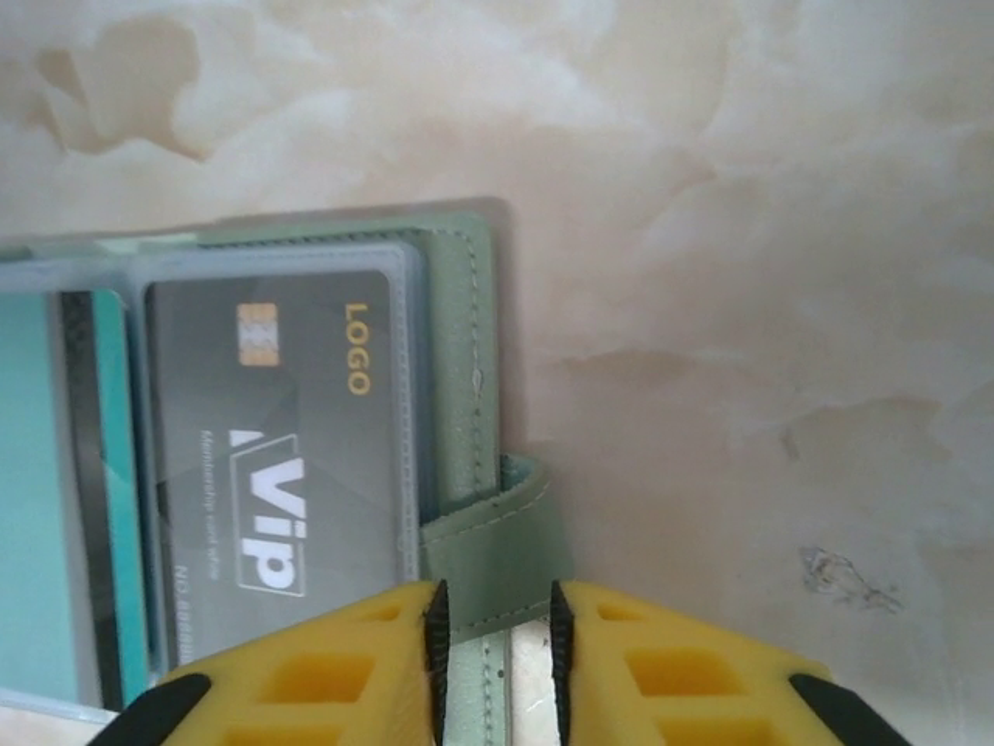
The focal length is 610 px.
- sideways offset of the card holder @ column 466, row 313 from fingertips (centimetres): left 0.6
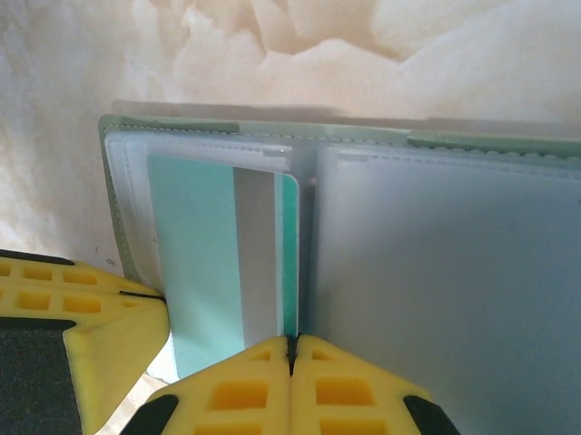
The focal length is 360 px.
- sideways offset of the teal credit card @ column 200, row 263 from fingertips (centimetres): left 2.8
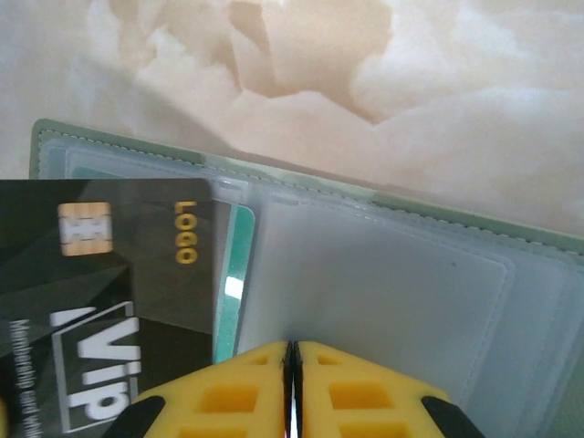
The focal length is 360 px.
- sideways offset of the dark card @ column 101, row 300 from fingertips (centimetres): left 4.4
